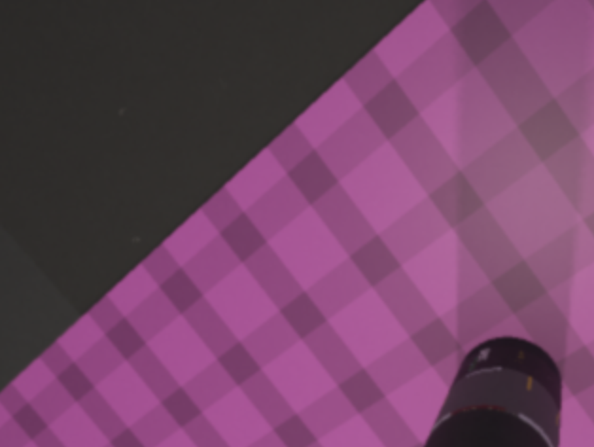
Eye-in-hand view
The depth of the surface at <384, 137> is 323 millimetres.
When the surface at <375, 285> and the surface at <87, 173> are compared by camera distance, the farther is the surface at <87, 173>.
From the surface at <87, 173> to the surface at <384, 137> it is 171 millimetres.
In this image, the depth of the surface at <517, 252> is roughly 305 millimetres.
